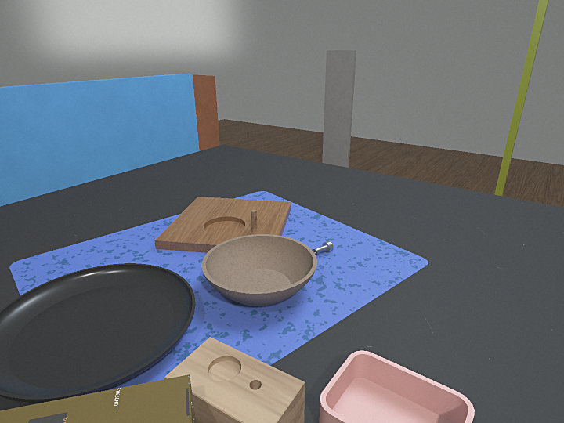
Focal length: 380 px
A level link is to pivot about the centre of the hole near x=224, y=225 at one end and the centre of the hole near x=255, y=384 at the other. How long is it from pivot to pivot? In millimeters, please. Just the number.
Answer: 250
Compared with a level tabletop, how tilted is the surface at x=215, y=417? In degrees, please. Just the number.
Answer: 90
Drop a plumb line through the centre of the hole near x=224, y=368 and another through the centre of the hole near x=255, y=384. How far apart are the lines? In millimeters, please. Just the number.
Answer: 21
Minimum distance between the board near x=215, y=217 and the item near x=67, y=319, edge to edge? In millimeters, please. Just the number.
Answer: 55
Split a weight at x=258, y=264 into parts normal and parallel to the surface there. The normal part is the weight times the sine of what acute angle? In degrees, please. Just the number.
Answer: 47
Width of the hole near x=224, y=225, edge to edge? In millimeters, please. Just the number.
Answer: 47
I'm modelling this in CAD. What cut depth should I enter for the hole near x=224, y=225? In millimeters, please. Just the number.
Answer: 6
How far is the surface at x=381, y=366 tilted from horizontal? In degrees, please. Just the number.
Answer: 90
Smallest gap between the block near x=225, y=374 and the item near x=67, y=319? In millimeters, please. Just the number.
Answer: 28
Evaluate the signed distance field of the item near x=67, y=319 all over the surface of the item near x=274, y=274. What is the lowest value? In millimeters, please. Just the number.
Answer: 14
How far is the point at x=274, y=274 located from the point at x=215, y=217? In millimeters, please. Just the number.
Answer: 135
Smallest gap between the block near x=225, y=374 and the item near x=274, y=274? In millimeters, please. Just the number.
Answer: 52
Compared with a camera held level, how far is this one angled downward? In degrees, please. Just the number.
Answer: 23
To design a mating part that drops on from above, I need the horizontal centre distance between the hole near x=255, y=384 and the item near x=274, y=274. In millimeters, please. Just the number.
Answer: 136
